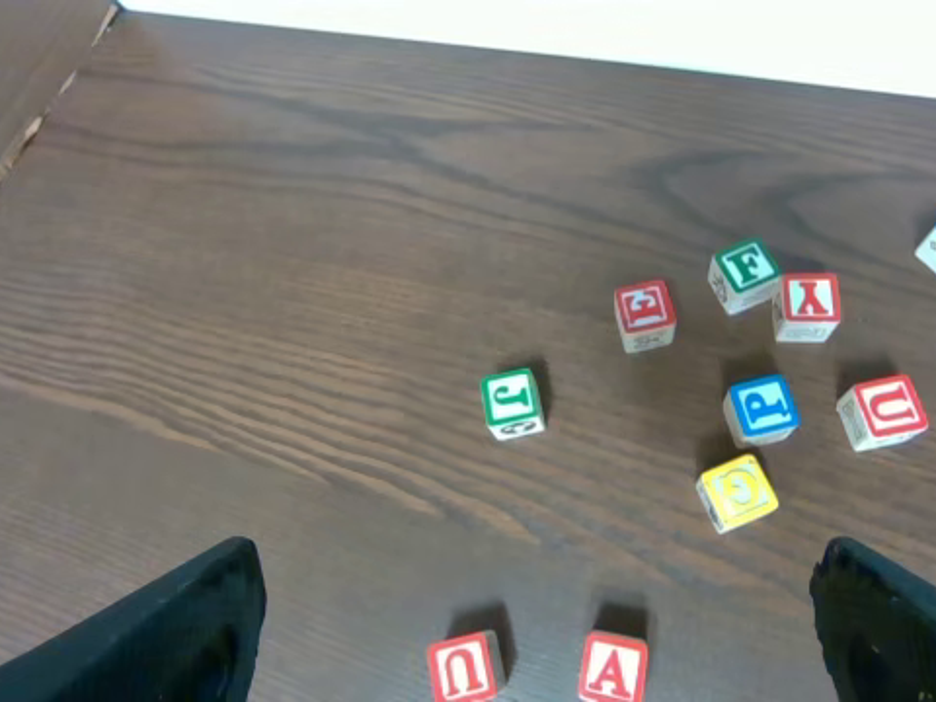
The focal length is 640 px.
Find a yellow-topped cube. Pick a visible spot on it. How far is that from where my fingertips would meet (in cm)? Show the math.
Where the fingertips would meet: pixel (527, 575), depth ≈ 9.5 cm
Yellow-topped cube: pixel (734, 488), depth ≈ 32.5 cm
Forward = object depth − fingertip depth = 32.5 − 9.5 = 23.0 cm
Right of the fingertips ≈ 10.4 cm
Down from the fingertips ≈ 3.7 cm
Straight-line distance = √(forward² + right² + down²) = √(23.0² + 10.4² + 3.7²) = 25.5 cm
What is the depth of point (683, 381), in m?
0.381
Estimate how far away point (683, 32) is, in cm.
44.2
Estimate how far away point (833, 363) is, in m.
0.372
